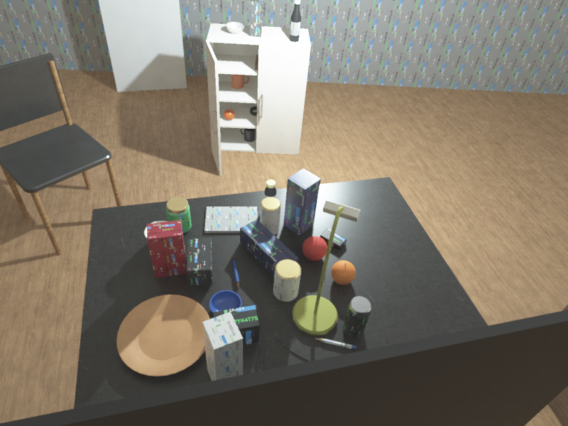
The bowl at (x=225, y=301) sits 1.28 m from the camera.
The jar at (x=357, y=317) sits 1.15 m from the camera.
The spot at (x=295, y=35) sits 2.60 m from the camera.
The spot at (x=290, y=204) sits 1.45 m from the camera.
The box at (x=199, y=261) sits 1.30 m from the camera.
